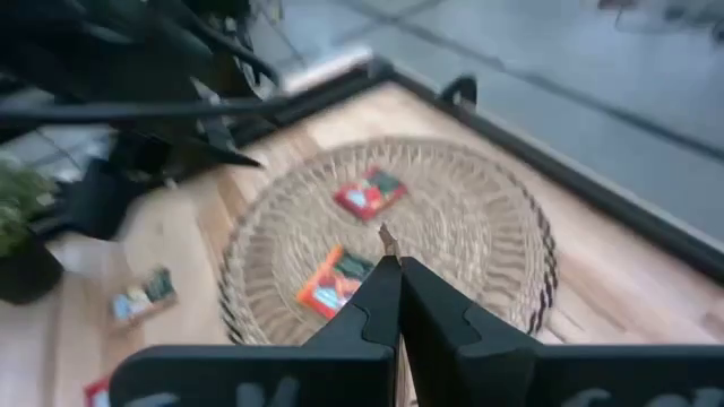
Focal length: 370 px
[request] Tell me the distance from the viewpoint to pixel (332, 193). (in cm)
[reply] 48.7 cm.
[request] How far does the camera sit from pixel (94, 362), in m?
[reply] 0.375 m.
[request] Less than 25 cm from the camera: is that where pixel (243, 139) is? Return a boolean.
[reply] False
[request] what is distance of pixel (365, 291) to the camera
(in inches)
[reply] 3.2 in.
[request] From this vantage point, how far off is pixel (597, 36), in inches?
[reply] 97.0 in.
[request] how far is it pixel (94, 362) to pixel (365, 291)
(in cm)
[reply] 42.9 cm.
